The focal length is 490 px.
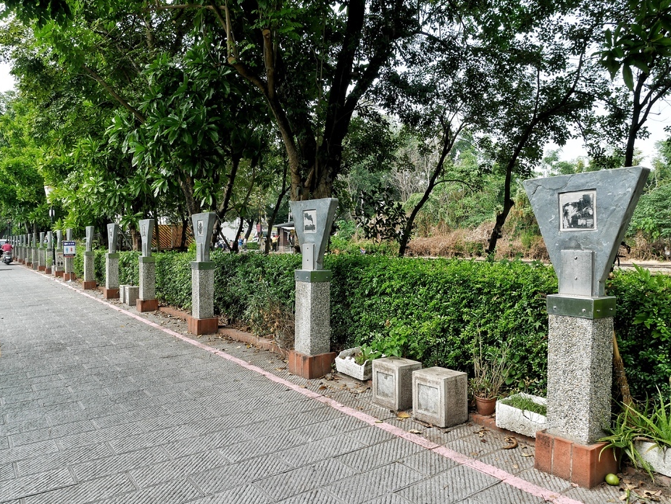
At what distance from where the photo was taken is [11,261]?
123 ft

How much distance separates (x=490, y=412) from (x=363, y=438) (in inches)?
47.4

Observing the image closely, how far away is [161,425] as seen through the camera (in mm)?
4443

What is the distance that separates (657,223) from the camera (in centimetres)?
2385

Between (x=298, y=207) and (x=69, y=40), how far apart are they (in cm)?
552

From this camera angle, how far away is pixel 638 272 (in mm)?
4020

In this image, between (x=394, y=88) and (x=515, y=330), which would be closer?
(x=515, y=330)

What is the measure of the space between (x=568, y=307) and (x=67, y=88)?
11239 millimetres

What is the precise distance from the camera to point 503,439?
13.4ft

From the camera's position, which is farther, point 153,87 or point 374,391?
point 153,87

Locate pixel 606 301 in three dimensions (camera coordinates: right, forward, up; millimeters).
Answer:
(1849, 3357, -338)

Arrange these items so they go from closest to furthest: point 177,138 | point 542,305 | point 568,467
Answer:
point 568,467 < point 542,305 < point 177,138

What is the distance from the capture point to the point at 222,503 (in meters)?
3.08

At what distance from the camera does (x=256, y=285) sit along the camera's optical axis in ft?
26.4

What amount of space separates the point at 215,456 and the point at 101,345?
4.95 meters

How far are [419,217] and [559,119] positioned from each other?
20.5 meters

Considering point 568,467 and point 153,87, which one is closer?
point 568,467

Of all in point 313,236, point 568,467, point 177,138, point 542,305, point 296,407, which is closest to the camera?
point 568,467

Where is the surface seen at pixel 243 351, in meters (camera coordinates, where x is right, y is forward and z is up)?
(-1.41, 7.39, -1.52)

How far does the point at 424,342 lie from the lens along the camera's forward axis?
5.08m

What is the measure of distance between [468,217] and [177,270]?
84.5 ft

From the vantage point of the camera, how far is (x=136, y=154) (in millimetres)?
8203

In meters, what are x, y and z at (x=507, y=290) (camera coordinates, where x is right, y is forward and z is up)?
(1.57, 4.47, -0.35)
